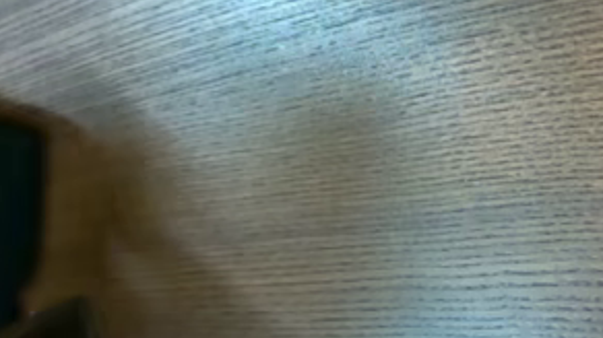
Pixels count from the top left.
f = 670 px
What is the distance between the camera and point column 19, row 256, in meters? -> 0.301 meters
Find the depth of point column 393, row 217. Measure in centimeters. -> 19.8 centimeters
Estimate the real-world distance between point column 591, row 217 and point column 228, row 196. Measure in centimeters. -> 12.2 centimeters
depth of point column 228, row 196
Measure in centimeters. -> 23.7 centimeters
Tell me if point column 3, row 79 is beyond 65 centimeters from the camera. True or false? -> False
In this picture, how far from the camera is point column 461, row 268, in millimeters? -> 189 millimeters
